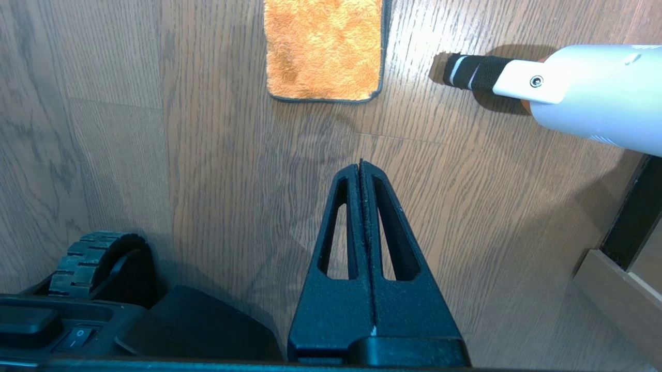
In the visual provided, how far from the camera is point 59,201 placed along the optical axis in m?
0.487

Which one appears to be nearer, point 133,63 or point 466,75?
point 466,75

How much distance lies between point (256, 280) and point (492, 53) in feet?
1.449

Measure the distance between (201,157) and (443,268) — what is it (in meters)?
0.374

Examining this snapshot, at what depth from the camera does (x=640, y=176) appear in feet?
1.368

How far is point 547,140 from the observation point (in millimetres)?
405

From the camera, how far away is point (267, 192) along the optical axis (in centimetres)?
45.8

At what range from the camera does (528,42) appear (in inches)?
14.40

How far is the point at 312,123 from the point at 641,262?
0.441 metres

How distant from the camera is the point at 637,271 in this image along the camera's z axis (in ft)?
1.342

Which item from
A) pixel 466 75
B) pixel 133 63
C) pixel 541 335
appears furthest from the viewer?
pixel 541 335

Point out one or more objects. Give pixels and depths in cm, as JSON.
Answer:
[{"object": "cloth", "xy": [323, 48], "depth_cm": 37.7}]

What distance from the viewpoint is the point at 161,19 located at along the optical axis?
38.4cm

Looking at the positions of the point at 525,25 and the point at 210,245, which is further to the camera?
the point at 210,245

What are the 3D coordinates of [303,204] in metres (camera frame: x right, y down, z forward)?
(-0.038, 0.021, 0.460)

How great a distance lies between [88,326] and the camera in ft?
1.051

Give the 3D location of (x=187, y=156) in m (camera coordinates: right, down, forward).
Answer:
(-0.192, -0.044, 0.446)

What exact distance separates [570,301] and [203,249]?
560 mm
